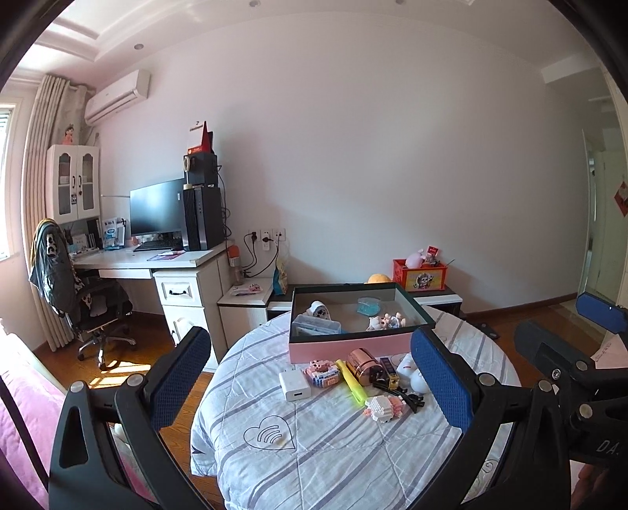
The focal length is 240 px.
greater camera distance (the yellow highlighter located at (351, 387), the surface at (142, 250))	the surface at (142, 250)
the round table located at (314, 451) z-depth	8.9 inches
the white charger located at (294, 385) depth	13.0 inches
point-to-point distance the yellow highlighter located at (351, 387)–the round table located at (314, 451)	4.9 inches
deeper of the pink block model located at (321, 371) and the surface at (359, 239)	the surface at (359, 239)
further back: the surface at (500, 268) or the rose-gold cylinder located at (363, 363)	the surface at (500, 268)
